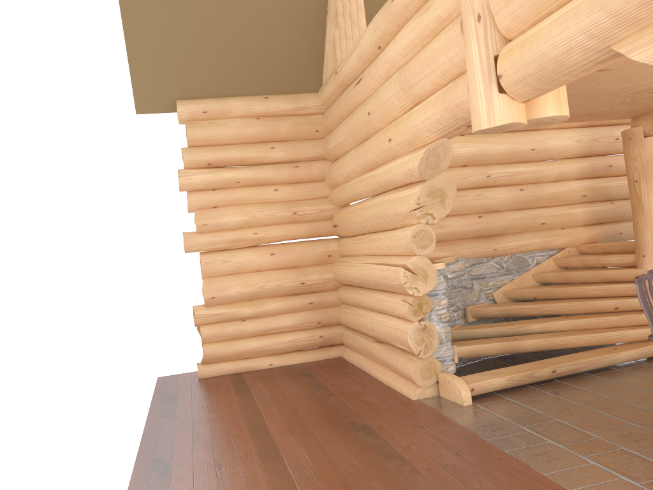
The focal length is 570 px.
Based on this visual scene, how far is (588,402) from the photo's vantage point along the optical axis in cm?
565

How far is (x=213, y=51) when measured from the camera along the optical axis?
8.56 metres

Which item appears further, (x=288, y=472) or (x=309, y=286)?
(x=309, y=286)

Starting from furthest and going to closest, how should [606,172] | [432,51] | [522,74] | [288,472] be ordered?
[606,172]
[432,51]
[288,472]
[522,74]

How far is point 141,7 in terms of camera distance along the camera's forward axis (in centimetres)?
793

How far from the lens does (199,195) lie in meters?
8.89

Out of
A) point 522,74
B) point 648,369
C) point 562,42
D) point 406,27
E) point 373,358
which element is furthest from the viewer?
point 373,358

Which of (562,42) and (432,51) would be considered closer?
(562,42)

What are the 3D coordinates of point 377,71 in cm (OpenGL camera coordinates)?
(60, 204, -665)

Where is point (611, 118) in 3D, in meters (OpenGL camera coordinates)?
(3.58, 1.58, -7.10)

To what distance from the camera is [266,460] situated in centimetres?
506

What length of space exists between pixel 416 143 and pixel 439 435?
288 cm

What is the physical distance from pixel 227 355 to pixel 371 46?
5.11m

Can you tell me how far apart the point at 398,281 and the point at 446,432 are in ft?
5.92

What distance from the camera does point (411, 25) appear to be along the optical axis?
5639mm

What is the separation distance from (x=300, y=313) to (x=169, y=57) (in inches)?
175

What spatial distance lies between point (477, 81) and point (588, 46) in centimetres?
106

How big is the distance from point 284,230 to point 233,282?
1.18 m

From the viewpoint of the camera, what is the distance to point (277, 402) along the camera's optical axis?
22.8 feet

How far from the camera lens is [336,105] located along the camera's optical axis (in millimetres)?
8435

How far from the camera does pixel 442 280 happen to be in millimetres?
6574

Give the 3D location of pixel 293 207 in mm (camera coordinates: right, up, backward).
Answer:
(-535, 618, -9206)

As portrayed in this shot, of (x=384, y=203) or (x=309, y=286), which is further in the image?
(x=309, y=286)
